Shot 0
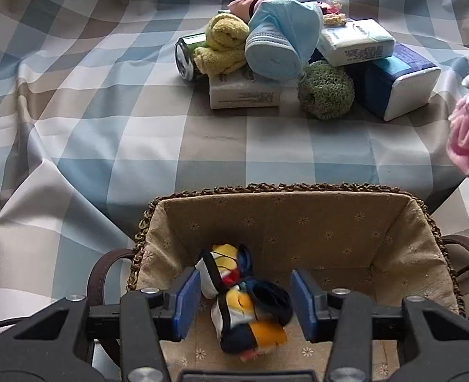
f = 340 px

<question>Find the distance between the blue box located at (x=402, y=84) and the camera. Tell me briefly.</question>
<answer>The blue box located at (x=402, y=84) sits about 12.3 inches away.</answer>
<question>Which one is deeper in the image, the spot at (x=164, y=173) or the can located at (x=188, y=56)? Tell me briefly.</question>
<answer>The can located at (x=188, y=56) is the farther one.</answer>
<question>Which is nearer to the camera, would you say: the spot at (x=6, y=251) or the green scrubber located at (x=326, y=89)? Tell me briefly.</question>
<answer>The nearer one is the spot at (x=6, y=251).</answer>
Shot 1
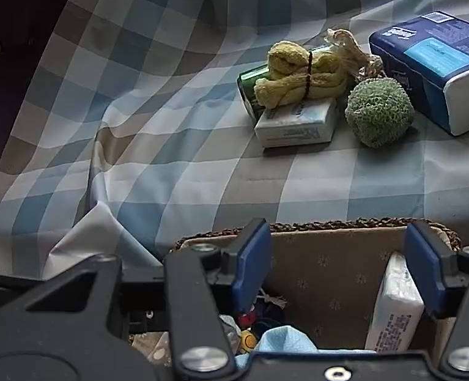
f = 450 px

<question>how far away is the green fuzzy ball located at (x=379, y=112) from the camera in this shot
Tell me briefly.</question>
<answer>Its depth is about 14.5 inches.</answer>
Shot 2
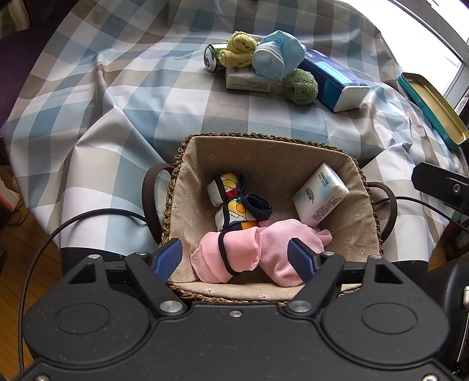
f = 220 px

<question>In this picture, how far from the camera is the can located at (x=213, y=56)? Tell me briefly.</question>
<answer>It's about 13.0 inches away.</answer>
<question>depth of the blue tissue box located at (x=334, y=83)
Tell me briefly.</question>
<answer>Maybe 12.2 inches.</answer>
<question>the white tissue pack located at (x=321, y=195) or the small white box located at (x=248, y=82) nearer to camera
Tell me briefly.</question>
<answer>Looks like the white tissue pack.</answer>
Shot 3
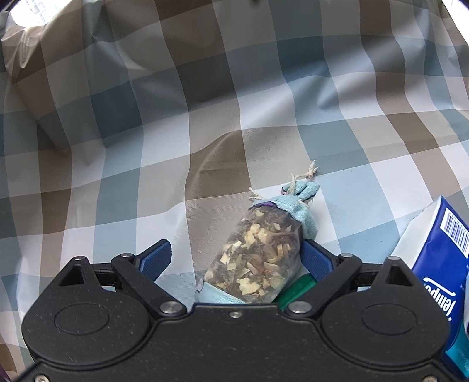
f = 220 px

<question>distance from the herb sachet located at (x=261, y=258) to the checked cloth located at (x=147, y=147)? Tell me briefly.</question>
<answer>About 7.7 inches apart.</answer>
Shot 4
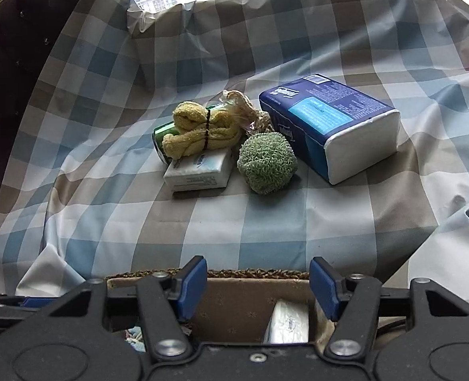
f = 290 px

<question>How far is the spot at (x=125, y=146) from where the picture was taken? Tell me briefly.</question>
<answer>The depth is 20.8 inches.</answer>
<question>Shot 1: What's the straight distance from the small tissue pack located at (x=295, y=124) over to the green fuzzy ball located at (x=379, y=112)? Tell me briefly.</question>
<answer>I get 3.5 inches.</answer>
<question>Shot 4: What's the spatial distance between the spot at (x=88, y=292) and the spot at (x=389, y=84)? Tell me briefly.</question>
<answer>About 20.1 inches apart.</answer>
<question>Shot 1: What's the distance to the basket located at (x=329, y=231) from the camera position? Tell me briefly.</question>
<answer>The camera is 13.1 inches from the basket located at (x=329, y=231).</answer>
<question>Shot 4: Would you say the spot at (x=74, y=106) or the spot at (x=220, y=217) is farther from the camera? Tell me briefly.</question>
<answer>That's the spot at (x=74, y=106).</answer>
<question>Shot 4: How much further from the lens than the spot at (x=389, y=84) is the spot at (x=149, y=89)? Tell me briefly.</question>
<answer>By about 9.4 inches.</answer>
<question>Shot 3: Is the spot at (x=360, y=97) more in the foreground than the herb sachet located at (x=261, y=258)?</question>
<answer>No</answer>
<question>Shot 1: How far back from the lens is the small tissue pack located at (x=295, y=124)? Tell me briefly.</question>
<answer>Close to 17.0 inches.</answer>
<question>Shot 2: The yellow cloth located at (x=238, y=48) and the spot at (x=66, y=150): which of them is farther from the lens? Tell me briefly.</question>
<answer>The yellow cloth located at (x=238, y=48), I'd say.</answer>
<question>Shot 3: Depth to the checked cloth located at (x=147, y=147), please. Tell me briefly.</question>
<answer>Around 9.7 inches.</answer>
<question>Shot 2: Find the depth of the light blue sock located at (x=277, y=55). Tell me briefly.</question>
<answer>That's 10.8 inches.</answer>
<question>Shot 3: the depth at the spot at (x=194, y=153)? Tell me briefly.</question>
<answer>Somewhere near 9.0 inches.</answer>
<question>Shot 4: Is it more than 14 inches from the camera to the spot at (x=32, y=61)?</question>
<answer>Yes</answer>
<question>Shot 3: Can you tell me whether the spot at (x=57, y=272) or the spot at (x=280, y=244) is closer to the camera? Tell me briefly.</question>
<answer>The nearer one is the spot at (x=280, y=244).</answer>
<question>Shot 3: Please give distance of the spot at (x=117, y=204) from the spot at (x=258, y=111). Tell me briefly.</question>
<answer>Straight line: 7.4 inches.</answer>
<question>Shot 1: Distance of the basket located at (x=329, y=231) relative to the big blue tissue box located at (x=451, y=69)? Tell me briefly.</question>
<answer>~6.8 inches</answer>
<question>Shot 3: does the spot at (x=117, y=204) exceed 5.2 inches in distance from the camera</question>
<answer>Yes</answer>
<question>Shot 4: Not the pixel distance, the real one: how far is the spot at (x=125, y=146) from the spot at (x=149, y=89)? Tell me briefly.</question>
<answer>They're about 8.4 inches apart.</answer>
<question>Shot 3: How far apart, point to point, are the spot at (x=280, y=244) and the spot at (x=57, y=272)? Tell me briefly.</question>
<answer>It's about 10.5 inches.</answer>
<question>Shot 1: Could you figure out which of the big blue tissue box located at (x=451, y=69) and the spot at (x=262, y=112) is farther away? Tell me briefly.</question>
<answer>The spot at (x=262, y=112) is deeper.</answer>
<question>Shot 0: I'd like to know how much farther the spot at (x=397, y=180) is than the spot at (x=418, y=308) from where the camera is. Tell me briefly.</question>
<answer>About 8.6 inches further away.</answer>
